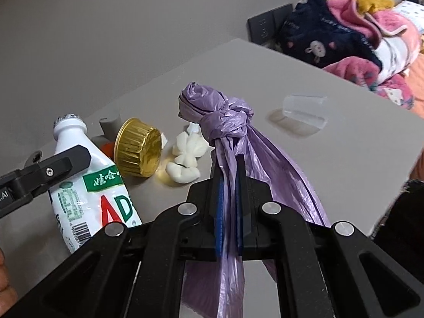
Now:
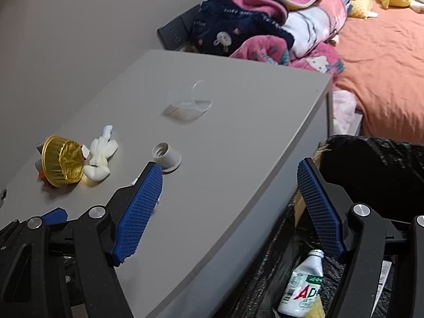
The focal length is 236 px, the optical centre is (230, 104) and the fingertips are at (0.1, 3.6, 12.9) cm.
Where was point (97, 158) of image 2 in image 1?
[187, 157]
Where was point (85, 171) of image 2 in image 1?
[169, 168]
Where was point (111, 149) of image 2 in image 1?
[202, 149]
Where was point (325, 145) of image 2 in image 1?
[406, 186]
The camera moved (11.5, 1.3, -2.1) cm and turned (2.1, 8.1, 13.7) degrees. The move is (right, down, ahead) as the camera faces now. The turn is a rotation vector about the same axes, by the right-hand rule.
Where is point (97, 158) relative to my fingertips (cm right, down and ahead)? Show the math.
In image 1: (187, 157)
Lens distortion: too large to triangulate
Depth by eye ~ 29.1 cm
Right of the camera ~ -18.9 cm
Down from the camera ~ 7.6 cm
From the fingertips = (right, down, depth) - fingertips = (-18.9, 7.6, 29.1) - (0.1, 3.6, 12.9) = (-19.0, 4.0, 16.2) cm
Between the fingers? no
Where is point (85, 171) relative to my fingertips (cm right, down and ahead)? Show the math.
In image 1: (169, 168)
Lens distortion: too large to triangulate
Depth by eye ~ 27.8 cm
Right of the camera ~ -20.4 cm
Down from the camera ~ 9.4 cm
From the fingertips = (right, down, depth) - fingertips = (-20.4, 9.4, 27.8) - (0.1, 3.6, 12.9) = (-20.5, 5.8, 14.9) cm
Between the fingers? no
